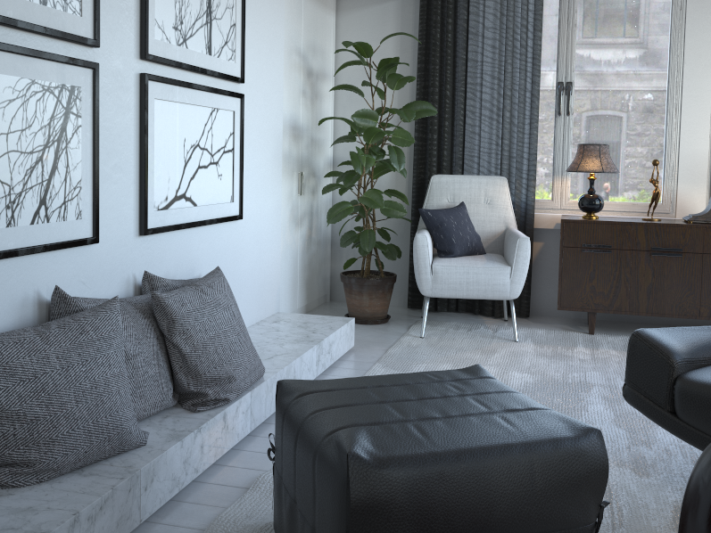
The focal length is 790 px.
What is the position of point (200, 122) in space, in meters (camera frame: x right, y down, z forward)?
(-0.57, -0.53, 2.89)

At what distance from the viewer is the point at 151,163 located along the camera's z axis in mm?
2572

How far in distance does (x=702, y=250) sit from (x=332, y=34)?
8.03ft

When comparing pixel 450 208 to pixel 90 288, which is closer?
pixel 90 288

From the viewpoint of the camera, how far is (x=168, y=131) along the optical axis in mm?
2662

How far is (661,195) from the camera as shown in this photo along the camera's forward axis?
4.45 m

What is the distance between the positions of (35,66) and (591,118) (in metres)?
3.34

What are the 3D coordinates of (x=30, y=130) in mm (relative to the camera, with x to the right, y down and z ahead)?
(-824, -345, 1995)

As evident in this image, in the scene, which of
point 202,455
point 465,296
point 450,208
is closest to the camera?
point 202,455

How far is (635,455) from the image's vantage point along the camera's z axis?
8.13 feet

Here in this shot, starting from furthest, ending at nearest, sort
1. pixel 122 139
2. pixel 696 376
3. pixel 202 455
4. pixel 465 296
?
1. pixel 465 296
2. pixel 122 139
3. pixel 202 455
4. pixel 696 376

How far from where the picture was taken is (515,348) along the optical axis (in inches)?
152

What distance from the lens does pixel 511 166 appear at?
14.8ft

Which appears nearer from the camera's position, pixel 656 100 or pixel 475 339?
pixel 475 339

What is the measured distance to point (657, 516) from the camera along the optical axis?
6.74ft

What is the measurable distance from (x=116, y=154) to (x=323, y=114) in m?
2.41

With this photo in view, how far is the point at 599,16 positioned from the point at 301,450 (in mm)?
3633

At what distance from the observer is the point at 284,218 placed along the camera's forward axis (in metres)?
4.15

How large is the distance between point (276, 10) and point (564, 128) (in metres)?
1.87

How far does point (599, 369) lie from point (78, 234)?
7.52 ft

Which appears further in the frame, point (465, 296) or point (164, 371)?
point (465, 296)

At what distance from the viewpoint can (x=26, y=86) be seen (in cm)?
197

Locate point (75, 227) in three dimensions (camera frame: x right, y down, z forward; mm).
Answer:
(-781, -109, 2209)
